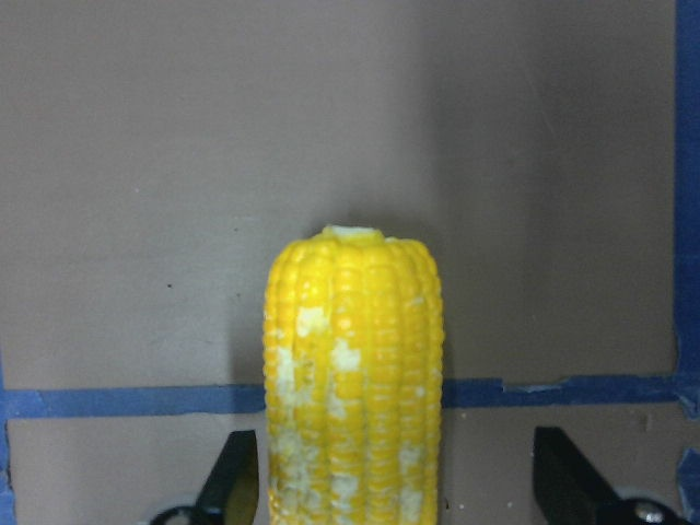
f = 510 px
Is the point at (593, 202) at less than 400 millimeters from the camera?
yes
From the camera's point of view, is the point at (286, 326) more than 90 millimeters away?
yes
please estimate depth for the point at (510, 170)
166 millimeters
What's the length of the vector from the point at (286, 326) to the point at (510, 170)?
90 millimeters
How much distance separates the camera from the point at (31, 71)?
167 millimeters
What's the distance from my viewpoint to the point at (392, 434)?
132 millimeters
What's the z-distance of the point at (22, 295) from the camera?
174 millimeters
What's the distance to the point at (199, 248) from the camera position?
171 millimeters
